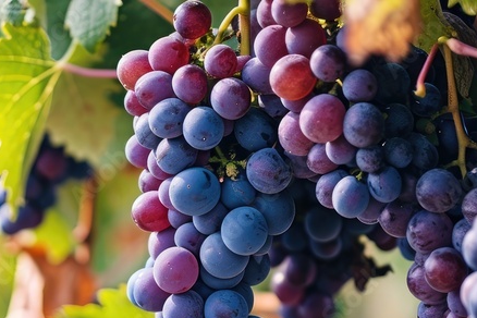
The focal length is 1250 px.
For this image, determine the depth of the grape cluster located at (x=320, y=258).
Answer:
around 0.450 m
